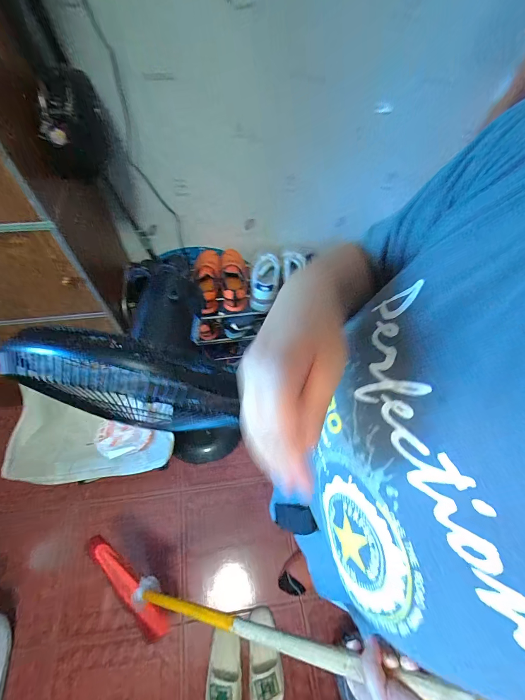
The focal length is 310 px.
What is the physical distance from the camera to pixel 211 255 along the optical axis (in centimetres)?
108.8

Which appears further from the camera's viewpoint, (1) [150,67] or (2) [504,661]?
(1) [150,67]

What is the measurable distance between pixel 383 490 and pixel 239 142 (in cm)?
84.0

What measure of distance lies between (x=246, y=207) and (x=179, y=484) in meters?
1.014

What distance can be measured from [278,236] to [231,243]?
17.2cm

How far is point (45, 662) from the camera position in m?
0.946

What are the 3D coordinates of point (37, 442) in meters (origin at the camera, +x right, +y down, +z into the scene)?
(-0.714, 0.293, 0.976)

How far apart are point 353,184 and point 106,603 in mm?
1668

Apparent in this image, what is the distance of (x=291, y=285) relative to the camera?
244mm

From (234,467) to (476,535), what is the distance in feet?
3.692

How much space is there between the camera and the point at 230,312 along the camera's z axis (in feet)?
3.302

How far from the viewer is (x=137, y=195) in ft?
2.787

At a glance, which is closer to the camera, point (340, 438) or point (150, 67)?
point (340, 438)

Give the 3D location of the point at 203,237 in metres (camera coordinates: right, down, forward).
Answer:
(-0.200, -0.382, 1.047)

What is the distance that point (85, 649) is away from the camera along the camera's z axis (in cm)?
96.5

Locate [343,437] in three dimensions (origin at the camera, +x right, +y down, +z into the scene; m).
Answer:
(0.064, 0.070, 0.244)

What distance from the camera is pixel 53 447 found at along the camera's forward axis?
39.40 inches

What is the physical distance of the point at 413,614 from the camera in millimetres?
185

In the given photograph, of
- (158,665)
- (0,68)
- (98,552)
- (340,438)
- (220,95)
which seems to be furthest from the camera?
(158,665)

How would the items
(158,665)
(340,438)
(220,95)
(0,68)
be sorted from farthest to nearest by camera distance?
(158,665) → (220,95) → (0,68) → (340,438)

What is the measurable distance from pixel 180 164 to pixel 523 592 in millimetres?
954

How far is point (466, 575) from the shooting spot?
0.559 feet

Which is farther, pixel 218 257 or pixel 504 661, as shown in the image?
pixel 218 257
